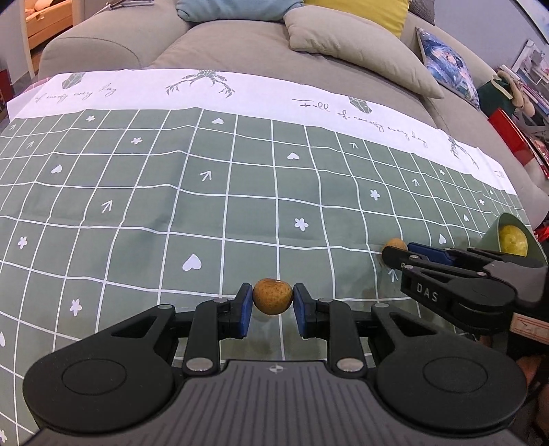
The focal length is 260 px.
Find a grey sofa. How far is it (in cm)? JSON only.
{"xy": [240, 45], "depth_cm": 48.3}
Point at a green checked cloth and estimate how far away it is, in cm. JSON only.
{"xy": [171, 205], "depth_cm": 21.8}
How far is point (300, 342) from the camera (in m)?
0.183
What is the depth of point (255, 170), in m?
0.267
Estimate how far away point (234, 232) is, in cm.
22.0
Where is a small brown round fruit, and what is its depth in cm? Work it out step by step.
Location: (272, 295)
Edge pixels: (270, 315), (274, 279)
Span in pixels = √((274 − 270)² + (315 − 279)²) = 36 px
Actual span ≈ 2.1 cm
Distance = focal length × actual span / span in pixels = 260 × 2.1 / 36 = 15.2 cm
